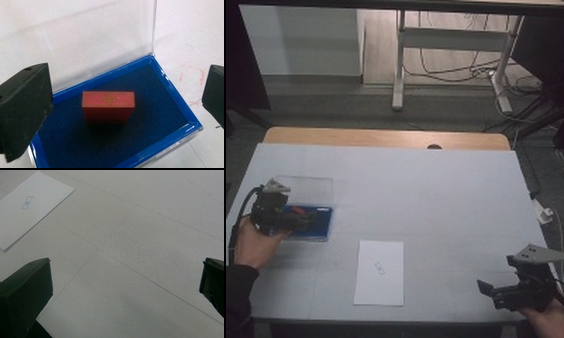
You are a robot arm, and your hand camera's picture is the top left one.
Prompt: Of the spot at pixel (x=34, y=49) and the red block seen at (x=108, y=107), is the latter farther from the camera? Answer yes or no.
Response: No.

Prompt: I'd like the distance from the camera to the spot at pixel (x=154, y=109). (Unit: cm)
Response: Its depth is about 14.8 cm.

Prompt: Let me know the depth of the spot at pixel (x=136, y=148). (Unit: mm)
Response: It's about 132 mm away.

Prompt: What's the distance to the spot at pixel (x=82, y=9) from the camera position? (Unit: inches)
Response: About 8.5 in.

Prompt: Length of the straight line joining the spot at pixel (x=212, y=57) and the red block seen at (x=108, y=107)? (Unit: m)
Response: Looks like 0.158 m.

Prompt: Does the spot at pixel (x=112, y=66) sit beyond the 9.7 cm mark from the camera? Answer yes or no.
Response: Yes.

